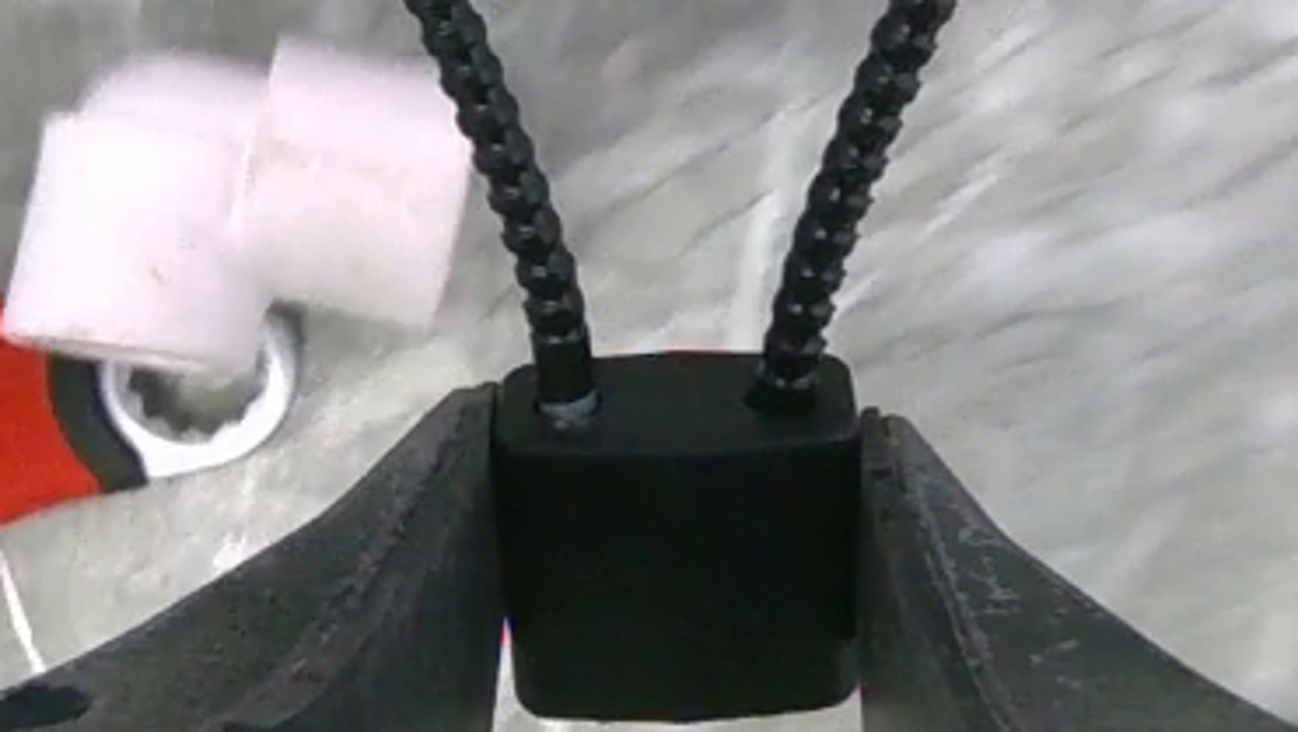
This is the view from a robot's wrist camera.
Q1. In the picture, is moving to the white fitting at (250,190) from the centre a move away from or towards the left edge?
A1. towards

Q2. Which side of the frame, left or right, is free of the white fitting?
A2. right

